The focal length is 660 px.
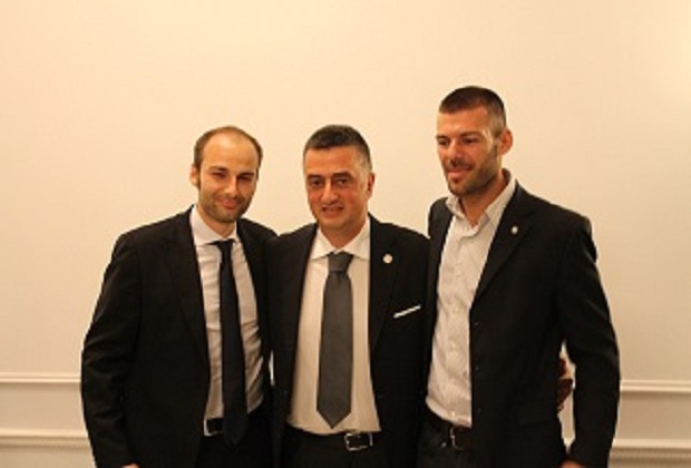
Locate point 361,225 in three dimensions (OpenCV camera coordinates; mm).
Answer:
(53, -27, 2162)

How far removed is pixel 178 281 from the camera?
207cm

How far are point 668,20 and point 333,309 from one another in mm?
1790

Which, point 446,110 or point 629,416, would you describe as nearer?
point 446,110

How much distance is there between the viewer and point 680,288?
2.67 m

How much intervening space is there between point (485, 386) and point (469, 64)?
4.58ft

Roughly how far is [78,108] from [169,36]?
20.3 inches

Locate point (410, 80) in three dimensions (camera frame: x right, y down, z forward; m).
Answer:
(0.27, -0.63, 2.73)

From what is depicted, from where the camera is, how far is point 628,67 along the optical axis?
2.65 m

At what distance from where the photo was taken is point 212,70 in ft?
9.25

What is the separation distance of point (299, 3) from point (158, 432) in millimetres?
1771

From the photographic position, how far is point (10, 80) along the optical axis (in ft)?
9.62

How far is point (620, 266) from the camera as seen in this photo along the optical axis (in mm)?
2682

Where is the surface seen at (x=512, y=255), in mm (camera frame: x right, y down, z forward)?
(478, 62, 1906)

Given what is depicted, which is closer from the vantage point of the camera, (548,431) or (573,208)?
(548,431)

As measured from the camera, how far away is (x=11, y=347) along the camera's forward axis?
117 inches

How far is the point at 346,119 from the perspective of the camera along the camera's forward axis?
9.05 ft

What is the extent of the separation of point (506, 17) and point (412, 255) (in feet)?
3.82

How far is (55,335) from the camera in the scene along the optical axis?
295 centimetres

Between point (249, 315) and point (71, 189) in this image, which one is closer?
point (249, 315)

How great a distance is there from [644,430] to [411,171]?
142 cm
